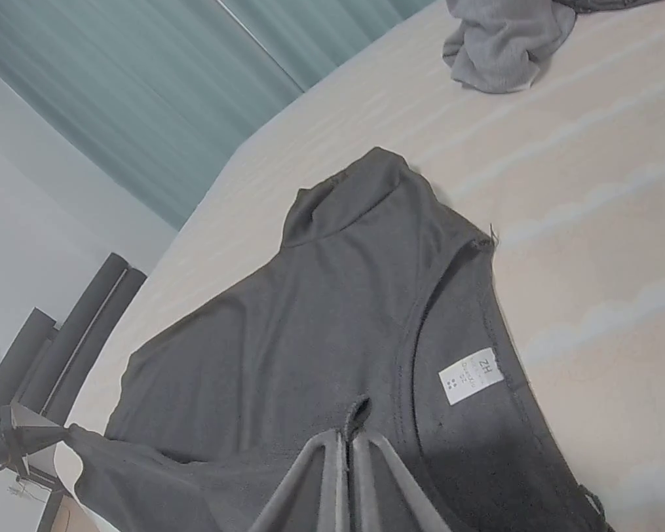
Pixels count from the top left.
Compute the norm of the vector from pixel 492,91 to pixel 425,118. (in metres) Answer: 0.093m
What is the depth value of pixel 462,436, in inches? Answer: 5.8in
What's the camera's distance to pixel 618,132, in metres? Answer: 0.182m
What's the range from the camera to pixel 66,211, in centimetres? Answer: 195.2cm
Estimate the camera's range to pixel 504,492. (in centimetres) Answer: 11.7cm
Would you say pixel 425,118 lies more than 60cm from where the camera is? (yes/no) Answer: no
